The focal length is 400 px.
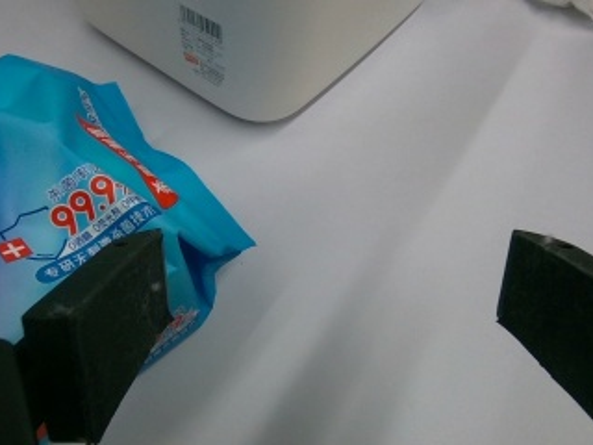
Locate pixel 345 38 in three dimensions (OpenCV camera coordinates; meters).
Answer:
(0.027, -0.103, 0.224)

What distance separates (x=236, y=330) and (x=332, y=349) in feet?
0.140

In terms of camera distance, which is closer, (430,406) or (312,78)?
(430,406)

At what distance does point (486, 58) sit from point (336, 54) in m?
0.151

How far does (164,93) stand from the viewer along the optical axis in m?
0.238

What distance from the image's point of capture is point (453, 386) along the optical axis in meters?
0.174

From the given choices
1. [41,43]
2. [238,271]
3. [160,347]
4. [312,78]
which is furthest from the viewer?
[41,43]

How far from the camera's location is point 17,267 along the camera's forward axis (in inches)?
4.23

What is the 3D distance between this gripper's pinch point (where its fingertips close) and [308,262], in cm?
8.3

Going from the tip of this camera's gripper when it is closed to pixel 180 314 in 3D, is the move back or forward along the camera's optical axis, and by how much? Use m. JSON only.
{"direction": "forward", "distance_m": 0.034}

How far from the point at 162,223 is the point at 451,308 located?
14.2 centimetres

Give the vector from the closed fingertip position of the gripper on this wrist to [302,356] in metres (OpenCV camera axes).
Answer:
(-0.007, 0.050, 0.058)

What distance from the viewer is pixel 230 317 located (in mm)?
175

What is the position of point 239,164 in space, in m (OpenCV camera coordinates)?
(-0.031, -0.032, 0.220)

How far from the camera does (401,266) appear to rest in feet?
0.662

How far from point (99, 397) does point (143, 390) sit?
99 mm

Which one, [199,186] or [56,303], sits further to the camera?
[199,186]

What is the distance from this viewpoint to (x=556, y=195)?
24.3cm

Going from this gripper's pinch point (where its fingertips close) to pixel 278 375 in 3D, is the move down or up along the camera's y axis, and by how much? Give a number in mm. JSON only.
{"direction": "down", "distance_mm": 56}

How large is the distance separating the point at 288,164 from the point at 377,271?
7.7 cm

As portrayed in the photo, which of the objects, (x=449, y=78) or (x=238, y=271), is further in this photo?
(x=449, y=78)

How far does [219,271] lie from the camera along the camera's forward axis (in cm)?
18.6

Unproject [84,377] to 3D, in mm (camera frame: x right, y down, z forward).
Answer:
(-33, 24, 63)

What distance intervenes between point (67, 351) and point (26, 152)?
83mm

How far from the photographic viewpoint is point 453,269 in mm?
205

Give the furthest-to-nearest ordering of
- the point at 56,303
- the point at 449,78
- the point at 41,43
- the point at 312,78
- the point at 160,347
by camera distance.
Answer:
1. the point at 449,78
2. the point at 41,43
3. the point at 312,78
4. the point at 160,347
5. the point at 56,303

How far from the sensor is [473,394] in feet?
0.569
